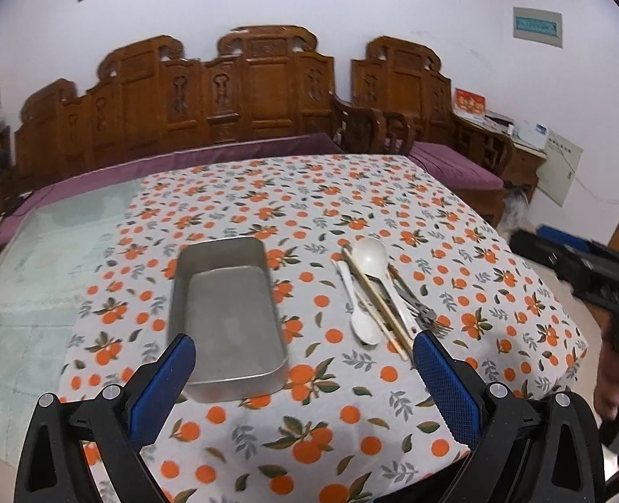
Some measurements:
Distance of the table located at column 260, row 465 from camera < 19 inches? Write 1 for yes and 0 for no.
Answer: 1
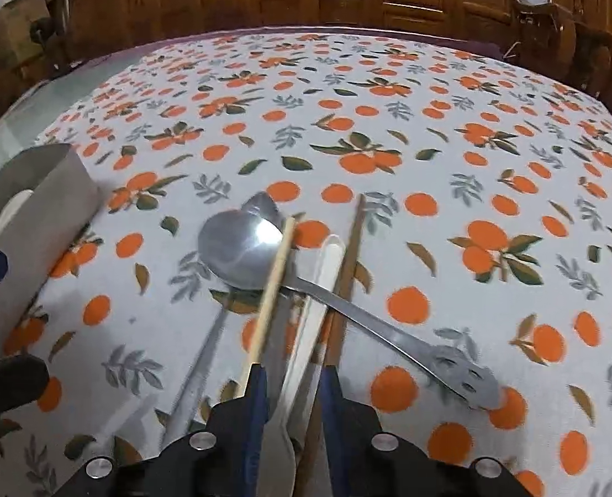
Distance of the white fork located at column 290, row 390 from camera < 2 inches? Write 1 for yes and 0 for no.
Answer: 0
